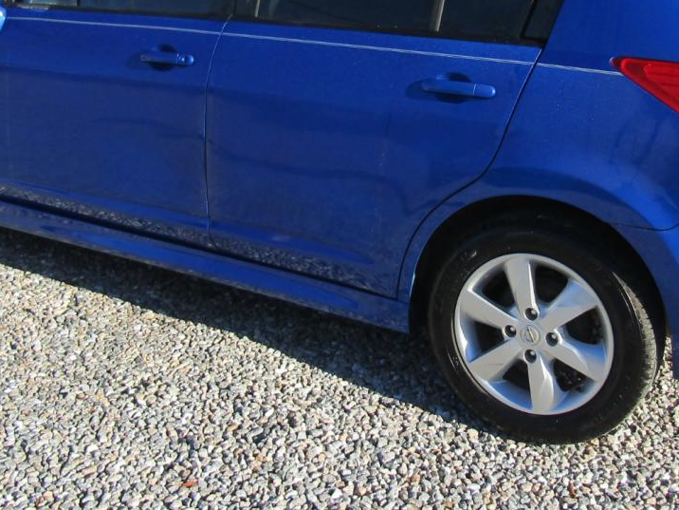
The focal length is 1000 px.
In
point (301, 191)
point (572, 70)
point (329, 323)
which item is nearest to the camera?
point (572, 70)

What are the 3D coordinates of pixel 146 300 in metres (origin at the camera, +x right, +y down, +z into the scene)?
(-0.74, 0.17, 3.93)

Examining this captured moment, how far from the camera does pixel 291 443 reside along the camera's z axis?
3.04 metres

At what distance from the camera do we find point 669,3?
2.64 m

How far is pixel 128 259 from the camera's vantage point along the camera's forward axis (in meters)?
4.00

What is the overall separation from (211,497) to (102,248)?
131 centimetres

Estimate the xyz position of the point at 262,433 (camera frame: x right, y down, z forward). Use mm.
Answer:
(-230, 533, 3090)

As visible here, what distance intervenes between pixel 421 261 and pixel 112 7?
5.01 feet

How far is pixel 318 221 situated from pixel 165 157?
25.1 inches

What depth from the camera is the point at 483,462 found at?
117 inches

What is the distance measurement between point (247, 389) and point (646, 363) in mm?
1283

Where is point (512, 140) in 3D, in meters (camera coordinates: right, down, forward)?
(0.49, -0.32, 2.78)

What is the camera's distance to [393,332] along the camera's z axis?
12.3ft

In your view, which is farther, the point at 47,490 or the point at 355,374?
the point at 355,374

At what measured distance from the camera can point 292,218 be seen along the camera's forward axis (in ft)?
10.7

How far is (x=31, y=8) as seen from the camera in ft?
12.6

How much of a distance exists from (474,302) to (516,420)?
0.38 m

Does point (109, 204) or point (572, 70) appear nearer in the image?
point (572, 70)

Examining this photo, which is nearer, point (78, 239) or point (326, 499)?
point (326, 499)

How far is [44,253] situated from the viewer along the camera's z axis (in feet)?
14.4

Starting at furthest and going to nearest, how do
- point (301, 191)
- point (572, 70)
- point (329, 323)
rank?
1. point (329, 323)
2. point (301, 191)
3. point (572, 70)

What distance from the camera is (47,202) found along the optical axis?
3.90 meters

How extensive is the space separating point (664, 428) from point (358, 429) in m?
0.96
